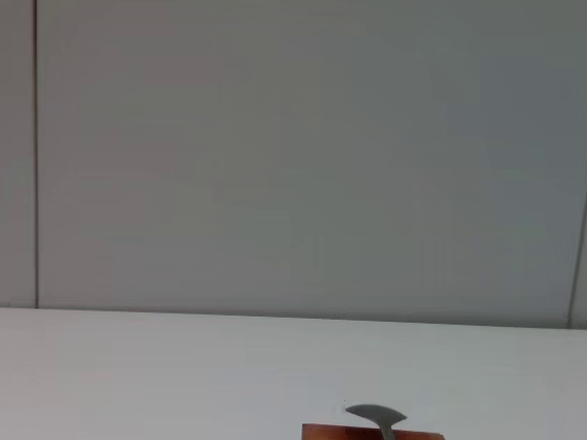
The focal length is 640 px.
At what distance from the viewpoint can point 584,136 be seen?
47.5cm

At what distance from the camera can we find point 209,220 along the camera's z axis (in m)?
0.453

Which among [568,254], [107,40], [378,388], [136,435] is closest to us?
[136,435]

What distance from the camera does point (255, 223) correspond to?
0.458 metres

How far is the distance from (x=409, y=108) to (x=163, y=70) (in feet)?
0.568

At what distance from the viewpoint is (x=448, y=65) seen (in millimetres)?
453

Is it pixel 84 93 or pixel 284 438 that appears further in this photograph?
pixel 84 93

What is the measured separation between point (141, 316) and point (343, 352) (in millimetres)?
147

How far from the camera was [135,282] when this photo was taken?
0.455m

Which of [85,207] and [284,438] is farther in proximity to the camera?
[85,207]

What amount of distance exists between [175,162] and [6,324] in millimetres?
154

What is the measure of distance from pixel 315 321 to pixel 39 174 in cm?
22.0

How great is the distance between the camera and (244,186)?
452mm

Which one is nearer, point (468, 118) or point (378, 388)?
point (378, 388)

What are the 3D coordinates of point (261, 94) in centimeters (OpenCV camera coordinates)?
(-2.2, -8.7, 44.1)

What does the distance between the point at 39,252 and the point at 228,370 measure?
17.1cm

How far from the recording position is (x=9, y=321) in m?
0.421

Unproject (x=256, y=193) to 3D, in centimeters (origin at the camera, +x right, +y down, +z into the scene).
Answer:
(-2.6, -1.9, 45.4)

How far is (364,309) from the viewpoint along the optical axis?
1.576 ft

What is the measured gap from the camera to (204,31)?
428mm

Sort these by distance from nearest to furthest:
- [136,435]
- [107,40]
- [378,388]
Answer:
[136,435], [378,388], [107,40]

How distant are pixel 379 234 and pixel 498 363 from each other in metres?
0.120

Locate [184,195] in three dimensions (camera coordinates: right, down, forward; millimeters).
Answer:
(-77, -17, 448)
